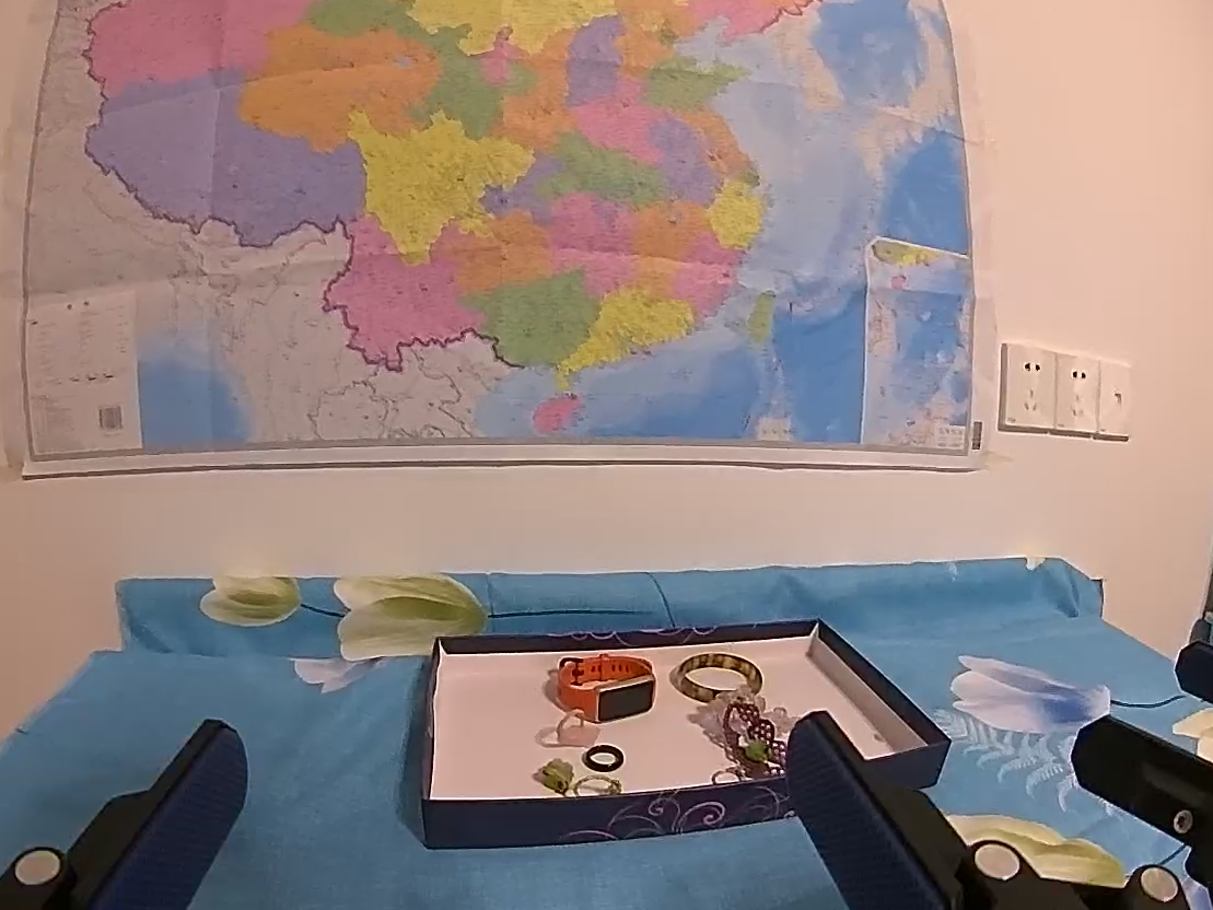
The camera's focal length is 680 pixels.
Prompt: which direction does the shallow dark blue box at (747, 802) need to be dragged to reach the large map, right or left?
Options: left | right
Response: left

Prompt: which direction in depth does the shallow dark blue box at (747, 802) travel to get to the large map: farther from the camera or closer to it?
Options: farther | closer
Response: farther

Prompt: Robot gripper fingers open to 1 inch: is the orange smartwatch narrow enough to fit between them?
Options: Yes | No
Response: No

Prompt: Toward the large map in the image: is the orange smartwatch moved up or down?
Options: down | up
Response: up

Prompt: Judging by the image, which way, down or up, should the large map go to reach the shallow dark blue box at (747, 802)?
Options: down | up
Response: down

